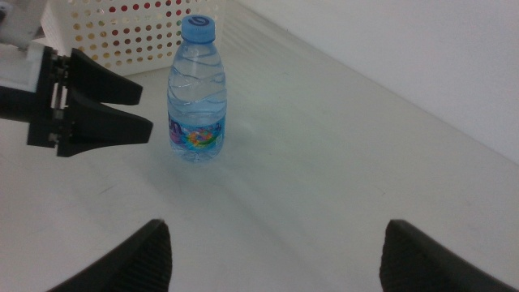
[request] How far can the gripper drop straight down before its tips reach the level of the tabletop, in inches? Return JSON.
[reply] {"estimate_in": 8.6}
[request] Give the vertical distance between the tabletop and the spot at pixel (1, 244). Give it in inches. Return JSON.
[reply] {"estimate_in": 0.0}
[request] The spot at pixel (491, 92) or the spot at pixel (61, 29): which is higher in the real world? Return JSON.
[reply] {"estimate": "spot at pixel (61, 29)"}
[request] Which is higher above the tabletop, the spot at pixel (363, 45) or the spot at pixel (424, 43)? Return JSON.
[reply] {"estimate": "spot at pixel (424, 43)"}
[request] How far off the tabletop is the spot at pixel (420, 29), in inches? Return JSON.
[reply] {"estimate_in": 4.5}
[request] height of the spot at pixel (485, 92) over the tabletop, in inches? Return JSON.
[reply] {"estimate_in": 2.8}
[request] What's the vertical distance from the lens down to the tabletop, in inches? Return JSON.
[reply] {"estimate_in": 12.6}
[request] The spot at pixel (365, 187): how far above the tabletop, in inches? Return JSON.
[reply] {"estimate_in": 0.0}
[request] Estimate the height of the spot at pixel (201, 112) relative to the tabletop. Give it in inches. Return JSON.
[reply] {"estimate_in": 3.4}
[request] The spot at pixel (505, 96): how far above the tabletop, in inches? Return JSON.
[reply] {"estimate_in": 3.1}
